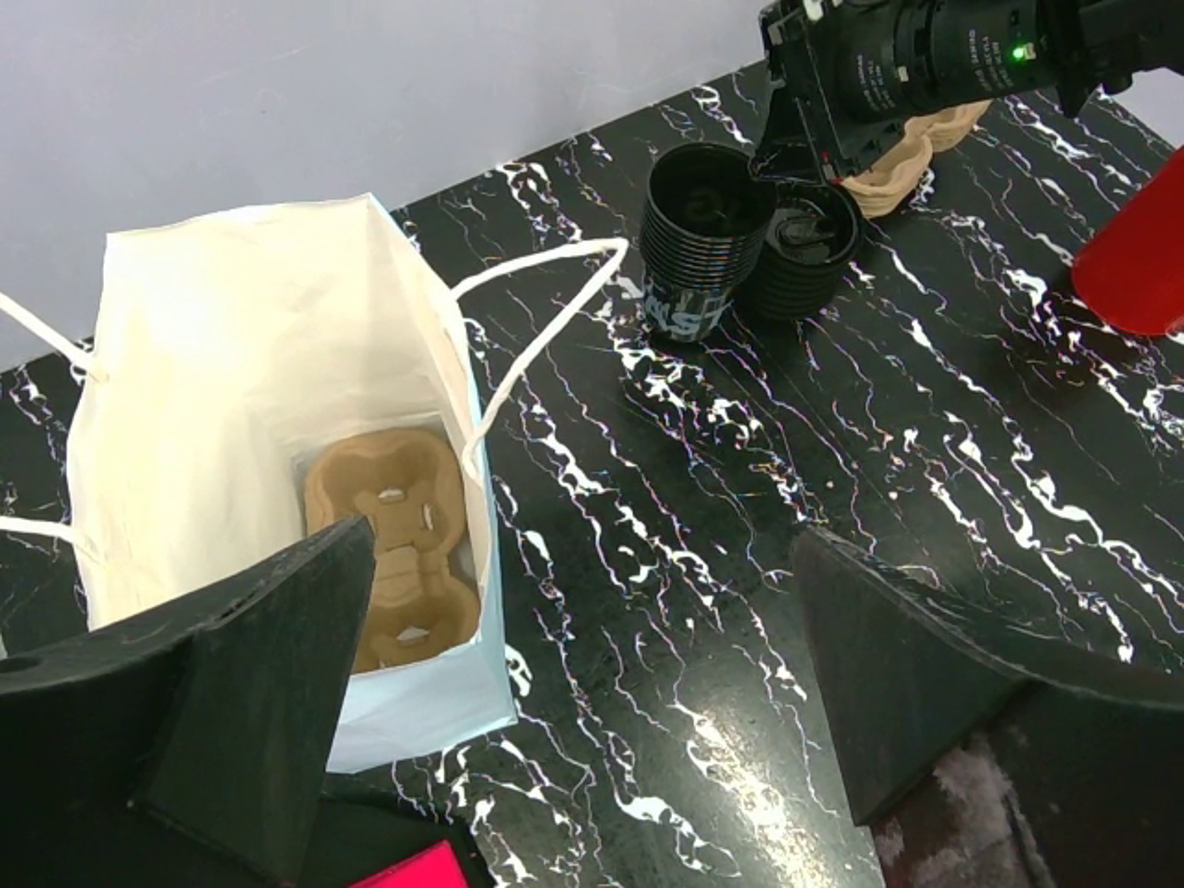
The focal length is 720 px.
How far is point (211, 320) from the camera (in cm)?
34.7
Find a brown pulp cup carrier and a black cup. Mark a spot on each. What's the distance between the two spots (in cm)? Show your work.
Brown pulp cup carrier: at (396, 476), depth ≈ 52.4 cm
Black cup: at (705, 221), depth ≈ 55.3 cm
Difference across the image ≈ 30.1 cm
Depth difference = 55.3 - 52.4 = 2.9 cm
Total distance = √(difference across the image² + depth difference²) = √(30.1² + 2.9²) = 30.2 cm
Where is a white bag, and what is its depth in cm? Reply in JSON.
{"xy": [265, 333], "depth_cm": 37.6}
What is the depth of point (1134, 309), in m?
0.608
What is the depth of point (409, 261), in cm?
30.9
